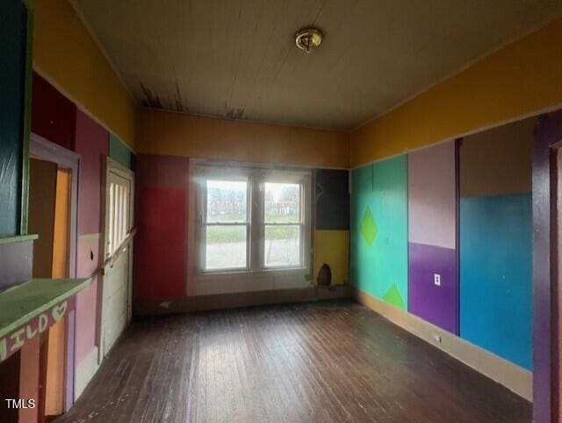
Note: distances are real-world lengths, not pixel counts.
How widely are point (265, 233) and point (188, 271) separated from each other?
1.27m

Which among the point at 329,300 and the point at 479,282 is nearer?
the point at 479,282

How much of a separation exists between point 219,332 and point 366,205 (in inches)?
107

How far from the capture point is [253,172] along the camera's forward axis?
4273 mm

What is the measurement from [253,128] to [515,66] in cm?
308

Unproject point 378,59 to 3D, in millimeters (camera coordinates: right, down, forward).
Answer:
(896, -1403, 2553)

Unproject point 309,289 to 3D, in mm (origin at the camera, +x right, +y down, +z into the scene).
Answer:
(464, 1270, 4492)

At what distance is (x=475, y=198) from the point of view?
2543 millimetres

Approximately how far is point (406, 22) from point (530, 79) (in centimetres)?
106

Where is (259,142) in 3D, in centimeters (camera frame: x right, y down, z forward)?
(-33, -107, 428)

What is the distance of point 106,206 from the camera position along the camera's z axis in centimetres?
257

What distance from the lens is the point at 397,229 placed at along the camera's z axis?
3.56 metres

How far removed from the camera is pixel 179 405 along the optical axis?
2008mm

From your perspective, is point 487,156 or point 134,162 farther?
point 134,162

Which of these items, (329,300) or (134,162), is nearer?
(134,162)

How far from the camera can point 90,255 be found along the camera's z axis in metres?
2.33

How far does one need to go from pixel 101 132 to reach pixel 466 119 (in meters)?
3.39

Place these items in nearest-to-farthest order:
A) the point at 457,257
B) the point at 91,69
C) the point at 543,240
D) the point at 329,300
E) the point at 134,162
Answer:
1. the point at 543,240
2. the point at 91,69
3. the point at 457,257
4. the point at 134,162
5. the point at 329,300

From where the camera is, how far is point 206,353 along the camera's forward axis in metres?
2.76

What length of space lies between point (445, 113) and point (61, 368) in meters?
3.96

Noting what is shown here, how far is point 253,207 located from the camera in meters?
4.30

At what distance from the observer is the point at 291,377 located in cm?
237

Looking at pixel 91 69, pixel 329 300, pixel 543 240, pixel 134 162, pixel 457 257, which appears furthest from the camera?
pixel 329 300
